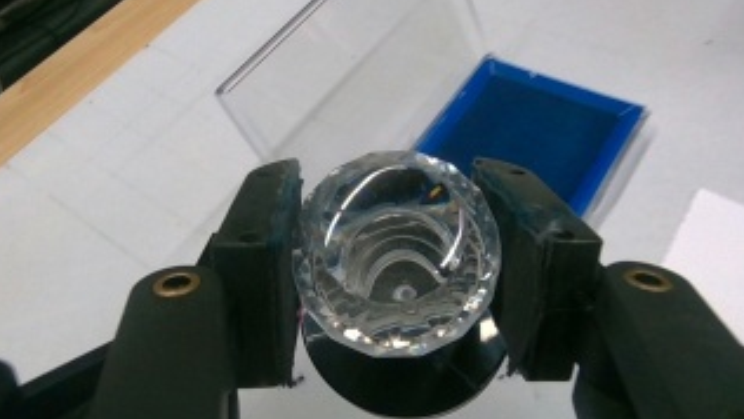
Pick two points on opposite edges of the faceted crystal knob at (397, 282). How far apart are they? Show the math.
True size: about 3.8 cm
Edge pixels: (397, 151), (397, 356)
Size in the image = 356 - 151 = 205 px
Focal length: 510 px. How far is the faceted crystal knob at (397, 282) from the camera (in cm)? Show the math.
Depth = focal length * true size / size in the image = 510 * 3.8 / 205 = 9.5 cm
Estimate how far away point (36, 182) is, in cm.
29.8
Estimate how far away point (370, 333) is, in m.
0.088
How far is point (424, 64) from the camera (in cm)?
29.9
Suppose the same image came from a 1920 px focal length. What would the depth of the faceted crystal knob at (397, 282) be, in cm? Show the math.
Depth = focal length * true size / size in the image = 1920 * 3.8 / 205 = 35.6 cm
